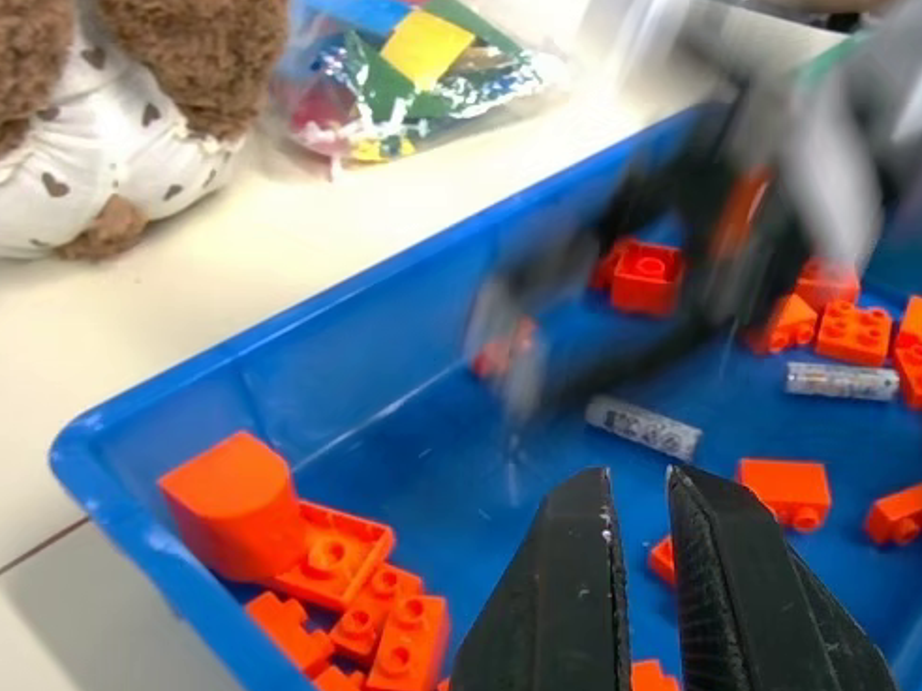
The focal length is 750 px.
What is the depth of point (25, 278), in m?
0.360
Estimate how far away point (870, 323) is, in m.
0.334
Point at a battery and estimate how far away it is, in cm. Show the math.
Position in the image: (838, 382)
Opposite edges: (788, 377), (898, 386)
Apparent span = √((898 − 788)² + (386 − 377)²) = 110 px
True span ≈ 4.5 cm
Depth = focal length × true span / apparent span = 750 × 4.5 / 110 = 30.7 cm
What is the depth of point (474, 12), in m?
0.503
